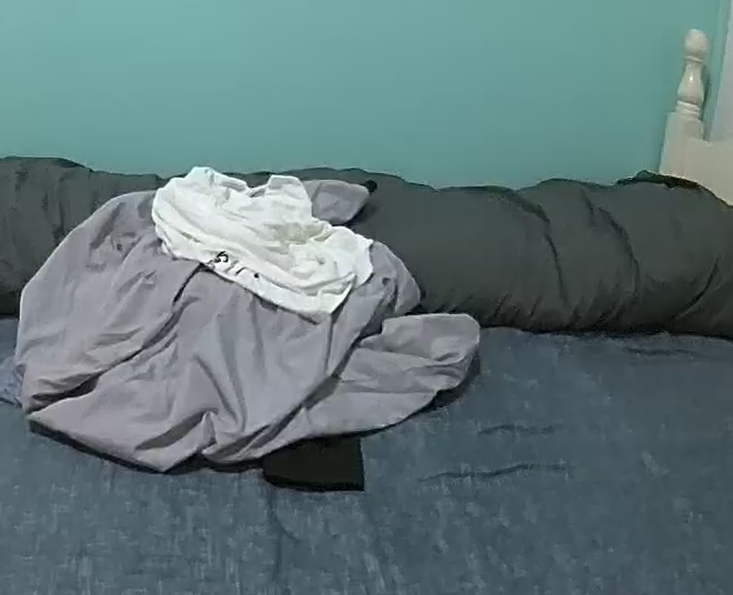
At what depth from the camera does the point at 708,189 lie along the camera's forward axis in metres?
1.176

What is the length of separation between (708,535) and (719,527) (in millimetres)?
26

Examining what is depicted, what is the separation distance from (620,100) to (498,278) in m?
0.514

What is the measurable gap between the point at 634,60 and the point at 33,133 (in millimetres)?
1109

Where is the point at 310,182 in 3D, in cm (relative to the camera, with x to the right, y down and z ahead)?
(-8.5, -18.3, 107.8)

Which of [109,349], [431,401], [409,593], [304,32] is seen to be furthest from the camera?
[304,32]

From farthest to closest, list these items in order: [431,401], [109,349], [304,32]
[304,32]
[431,401]
[109,349]

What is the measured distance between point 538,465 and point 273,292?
394 millimetres

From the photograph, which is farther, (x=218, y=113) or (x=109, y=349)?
(x=218, y=113)

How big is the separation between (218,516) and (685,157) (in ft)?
3.906

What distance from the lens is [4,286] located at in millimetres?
917

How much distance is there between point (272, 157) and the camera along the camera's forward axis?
1.167m

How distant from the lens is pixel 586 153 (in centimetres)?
131.3

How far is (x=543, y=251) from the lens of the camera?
111.4 cm

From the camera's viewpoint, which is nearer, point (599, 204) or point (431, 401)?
point (431, 401)

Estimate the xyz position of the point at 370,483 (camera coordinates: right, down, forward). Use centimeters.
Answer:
(0.6, 20.6, 74.8)

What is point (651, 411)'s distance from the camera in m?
0.941

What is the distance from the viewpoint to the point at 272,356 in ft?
2.618

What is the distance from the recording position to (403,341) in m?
0.895

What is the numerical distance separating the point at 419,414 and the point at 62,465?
0.449 meters

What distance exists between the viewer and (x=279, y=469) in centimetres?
73.1

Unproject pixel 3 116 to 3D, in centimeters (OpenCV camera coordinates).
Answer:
(-58.2, -32.1, 99.8)

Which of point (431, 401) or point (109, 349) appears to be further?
point (431, 401)
